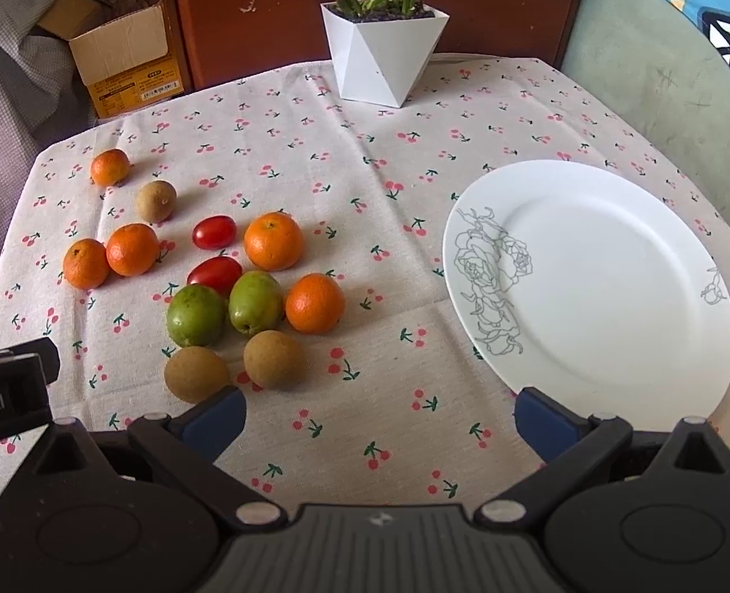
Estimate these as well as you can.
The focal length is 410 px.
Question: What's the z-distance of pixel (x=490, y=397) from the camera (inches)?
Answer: I'd say 7.4 in.

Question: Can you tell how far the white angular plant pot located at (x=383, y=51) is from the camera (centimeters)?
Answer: Depth: 28.6 cm.

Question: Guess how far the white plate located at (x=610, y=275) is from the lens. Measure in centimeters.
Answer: That's 22.7 cm.

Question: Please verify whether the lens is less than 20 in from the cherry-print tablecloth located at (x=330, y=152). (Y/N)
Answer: Y

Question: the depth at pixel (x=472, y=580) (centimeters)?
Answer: 4.2 cm, roughly.

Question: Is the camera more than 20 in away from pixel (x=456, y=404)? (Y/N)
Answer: N

